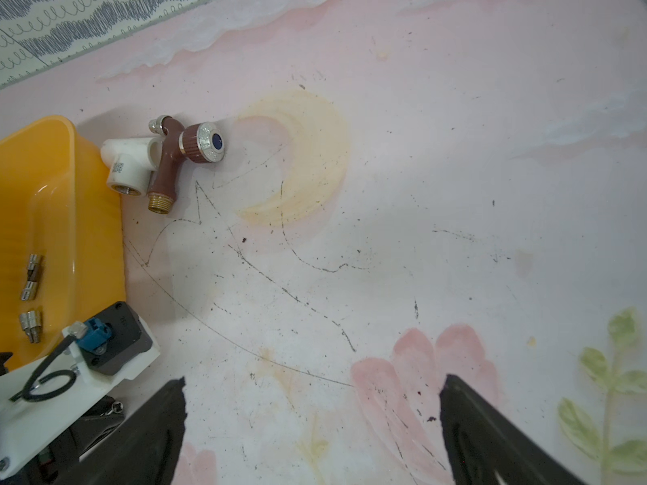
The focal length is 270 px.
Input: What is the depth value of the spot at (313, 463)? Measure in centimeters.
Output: About 21.0 centimeters.
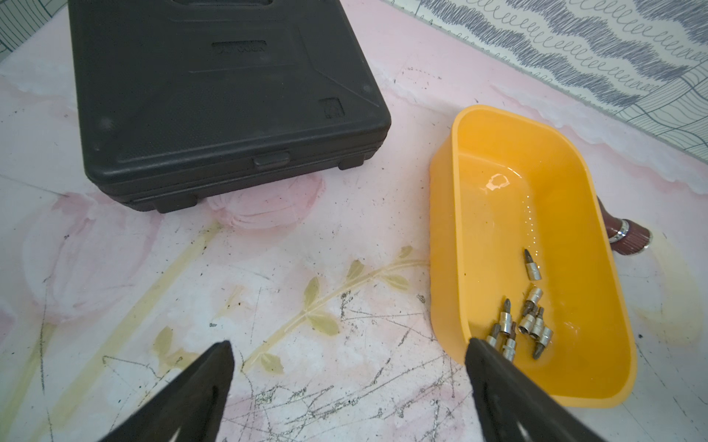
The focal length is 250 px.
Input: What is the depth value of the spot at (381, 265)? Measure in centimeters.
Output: About 24.5 centimeters.
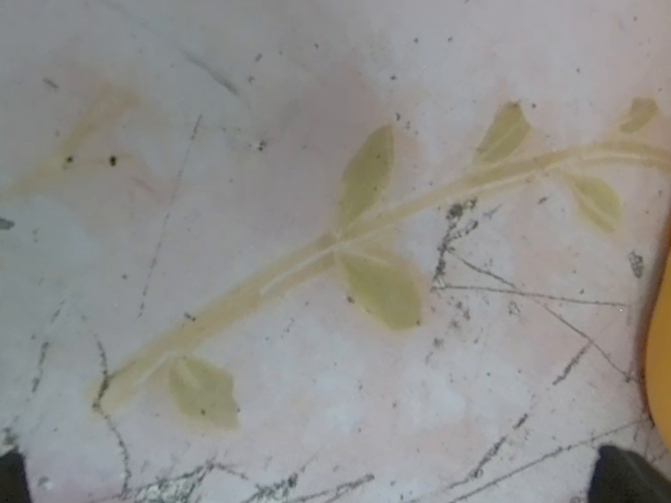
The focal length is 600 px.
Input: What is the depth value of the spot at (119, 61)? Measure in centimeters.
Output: About 11.3 centimeters.
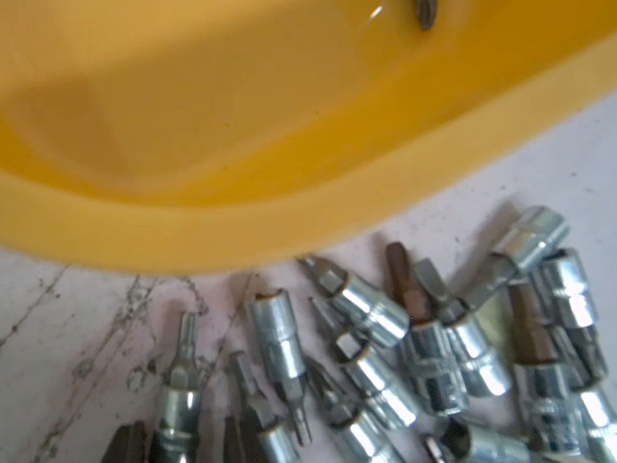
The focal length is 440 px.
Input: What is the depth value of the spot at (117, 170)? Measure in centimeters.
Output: About 9.3 centimeters.
